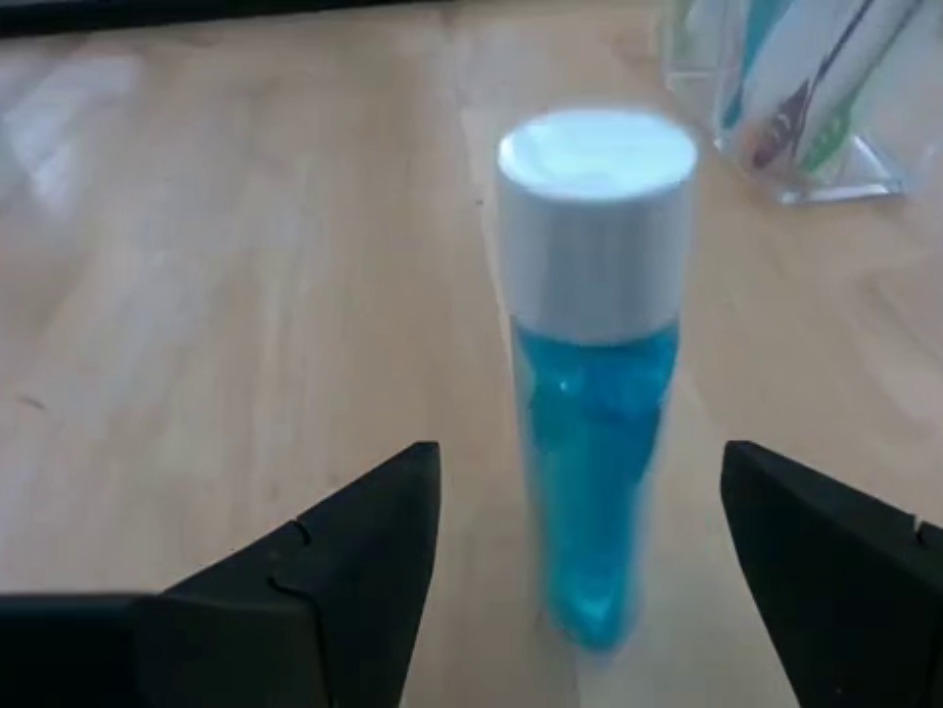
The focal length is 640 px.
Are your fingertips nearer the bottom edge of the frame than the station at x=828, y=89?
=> Yes.
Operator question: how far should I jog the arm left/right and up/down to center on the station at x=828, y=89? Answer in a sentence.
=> You point straight at the station at x=828, y=89 after moving 9 cm to the right and 7 cm up.
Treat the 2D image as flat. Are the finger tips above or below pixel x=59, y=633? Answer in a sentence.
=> The finger tips appear above pixel x=59, y=633 in the 2D image.
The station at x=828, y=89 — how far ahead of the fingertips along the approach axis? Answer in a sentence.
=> To be level with the station at x=828, y=89, the gripper must still advance 13 cm.
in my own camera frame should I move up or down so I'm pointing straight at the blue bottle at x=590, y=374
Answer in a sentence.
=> For the fingers to point right at the blue bottle at x=590, y=374, the wrist-cam view says move up.
